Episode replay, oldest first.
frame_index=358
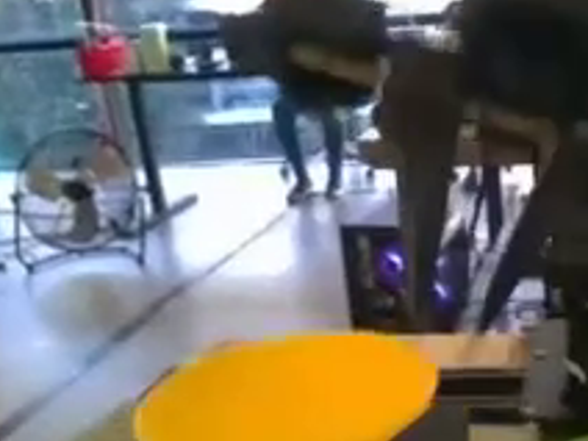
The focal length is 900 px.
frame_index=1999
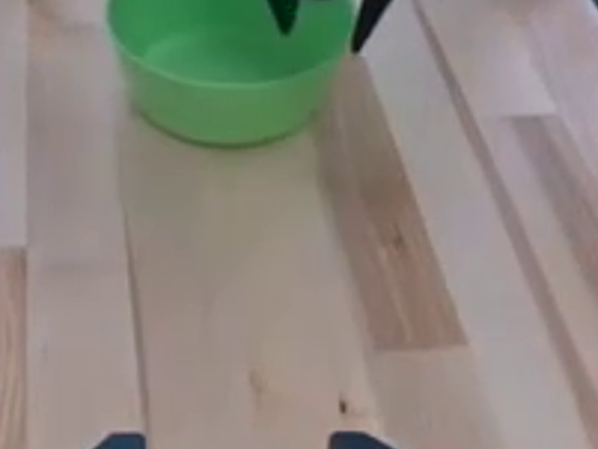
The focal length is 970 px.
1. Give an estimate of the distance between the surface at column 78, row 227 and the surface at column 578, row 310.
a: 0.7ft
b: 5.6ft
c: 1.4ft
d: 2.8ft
a
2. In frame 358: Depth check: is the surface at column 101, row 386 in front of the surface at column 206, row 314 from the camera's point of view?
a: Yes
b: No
a
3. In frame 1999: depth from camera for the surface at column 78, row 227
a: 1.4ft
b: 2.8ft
a
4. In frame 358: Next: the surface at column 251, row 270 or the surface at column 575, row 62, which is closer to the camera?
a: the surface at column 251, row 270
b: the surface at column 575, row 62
b
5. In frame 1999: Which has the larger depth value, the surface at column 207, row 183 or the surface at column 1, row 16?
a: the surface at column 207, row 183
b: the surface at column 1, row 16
b
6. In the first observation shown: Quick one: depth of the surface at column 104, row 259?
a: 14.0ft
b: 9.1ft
a
